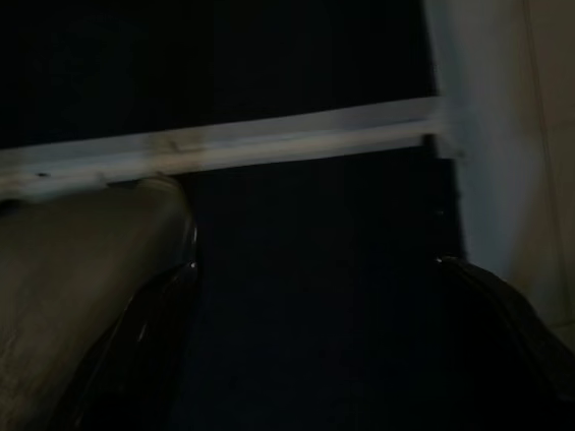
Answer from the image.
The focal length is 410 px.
From the camera, how far is the surface at x=542, y=363?
Options: 11.0 centimetres | 6.8 centimetres
6.8 centimetres
Compute the depth of the surface at x=98, y=371 in camera coordinates.
Options: 57.9 centimetres | 28.3 centimetres | 13.8 centimetres | 6.7 centimetres
6.7 centimetres
Work out how far the surface at x=145, y=320 is from the camera's viewpoint.
Options: 1.9 centimetres | 7.8 centimetres | 3.1 centimetres | 4.9 centimetres
7.8 centimetres
I need to know: is the surface at x=542, y=339 nearer the camera than the surface at x=80, y=186 is?
Options: No | Yes
Yes
Give me the depth of the surface at x=146, y=314.
Options: 4.2 centimetres | 2.2 centimetres | 8.0 centimetres
8.0 centimetres
camera to the surface at x=90, y=180 distance pls
Options: 25.9 centimetres | 47.8 centimetres | 87.9 centimetres
47.8 centimetres
